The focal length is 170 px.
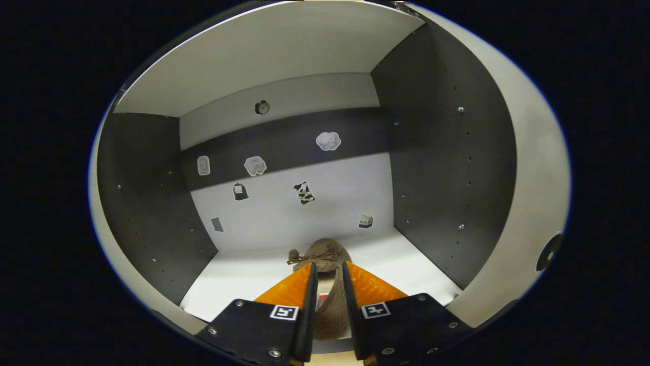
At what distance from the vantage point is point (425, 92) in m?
0.160

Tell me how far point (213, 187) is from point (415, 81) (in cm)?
47.5

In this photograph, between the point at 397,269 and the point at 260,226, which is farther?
the point at 260,226

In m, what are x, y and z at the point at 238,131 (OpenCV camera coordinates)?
(-0.194, -0.139, 0.304)

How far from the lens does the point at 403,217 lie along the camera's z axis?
336 millimetres

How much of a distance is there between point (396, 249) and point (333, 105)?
0.381 metres

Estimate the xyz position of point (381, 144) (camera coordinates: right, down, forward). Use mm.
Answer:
(127, -112, 345)

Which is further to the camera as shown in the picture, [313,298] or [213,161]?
[213,161]

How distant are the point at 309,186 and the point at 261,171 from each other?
4.46 inches

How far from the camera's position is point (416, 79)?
0.164 metres

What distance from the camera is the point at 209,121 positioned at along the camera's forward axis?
28.5 cm

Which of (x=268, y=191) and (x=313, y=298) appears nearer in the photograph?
(x=313, y=298)

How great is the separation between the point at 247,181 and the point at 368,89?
1.219 feet

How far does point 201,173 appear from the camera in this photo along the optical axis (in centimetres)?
31.0

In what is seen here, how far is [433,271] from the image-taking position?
0.204 metres

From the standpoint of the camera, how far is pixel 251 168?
1.071 ft

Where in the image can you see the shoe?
(321,252)

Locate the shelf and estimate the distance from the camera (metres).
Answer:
(244, 274), 0.275 metres

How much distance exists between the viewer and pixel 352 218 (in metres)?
0.383
